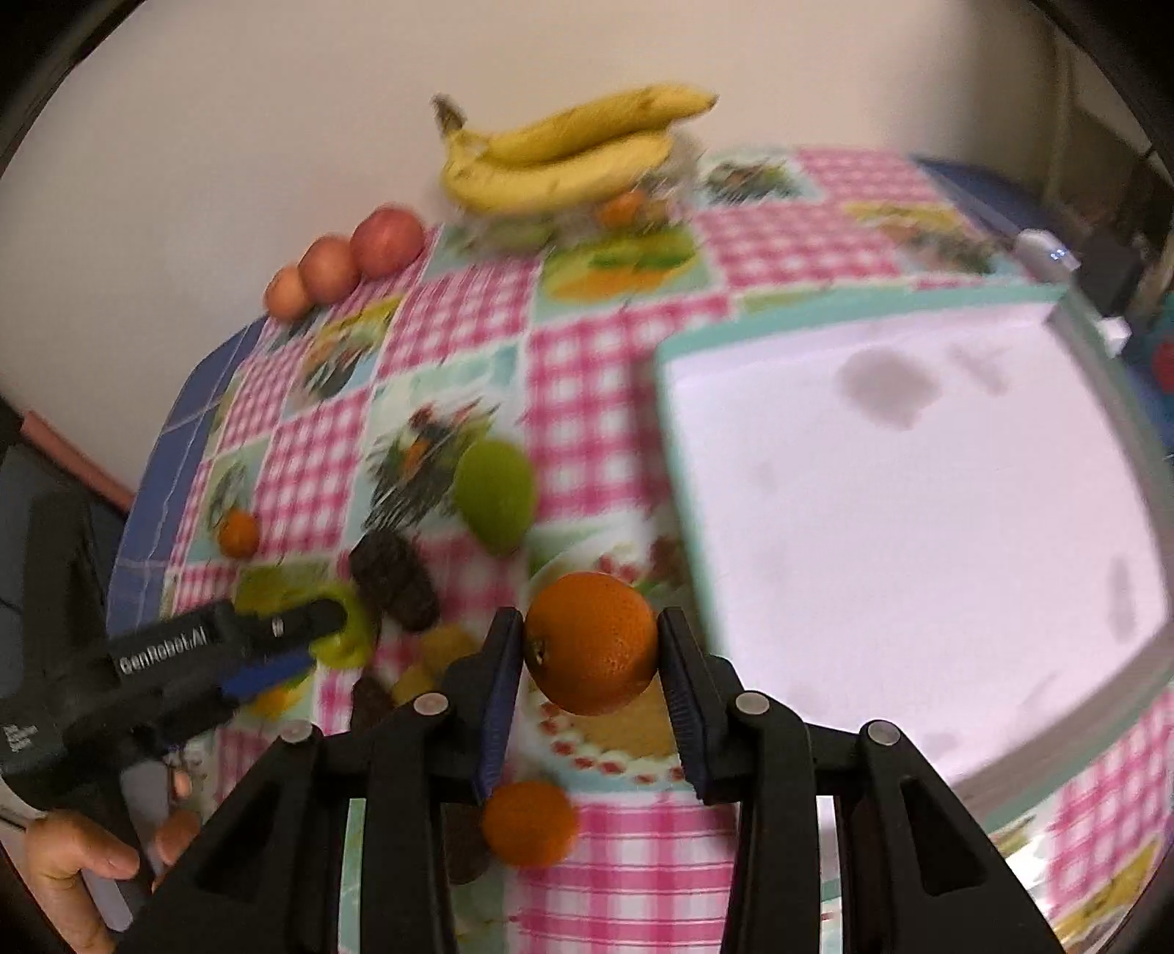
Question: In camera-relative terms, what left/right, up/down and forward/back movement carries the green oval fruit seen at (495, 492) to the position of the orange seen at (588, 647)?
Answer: right: 3.9 cm, down: 3.8 cm, back: 9.0 cm

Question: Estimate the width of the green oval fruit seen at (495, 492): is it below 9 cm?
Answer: yes

